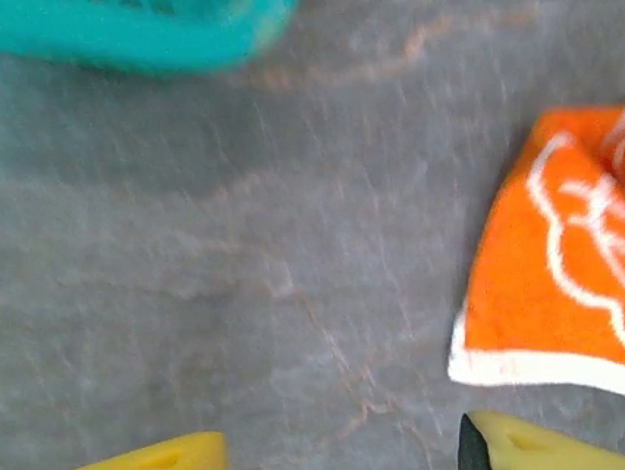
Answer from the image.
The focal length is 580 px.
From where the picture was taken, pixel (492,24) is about 30.3 cm away.
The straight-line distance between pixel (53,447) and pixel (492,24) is 29.2 cm.
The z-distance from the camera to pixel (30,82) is 25.9 cm.
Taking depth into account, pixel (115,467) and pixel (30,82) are 22.9 cm apart.
